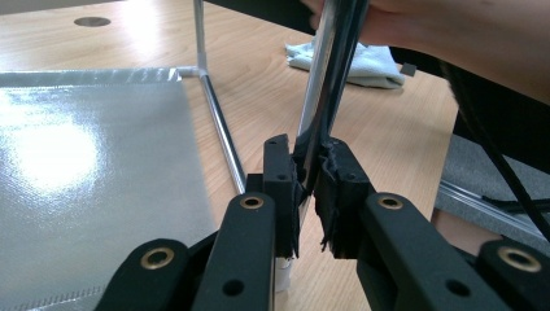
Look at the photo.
the camera and the spot at pixel (x=151, y=103) more than 20cm apart?
Yes
I need to know which of the spot at pixel (x=288, y=93) and the spot at pixel (x=197, y=215) is farther from the camera.
spot at pixel (x=288, y=93)
What's the camera depth reading for the spot at pixel (x=142, y=104)? Give it in cm. No need to be exact. Number only.
27
How much distance lies between the spot at pixel (x=247, y=139) and the spot at pixel (x=369, y=219), point to point? Give it in cm. No need to be exact. Number only.
19
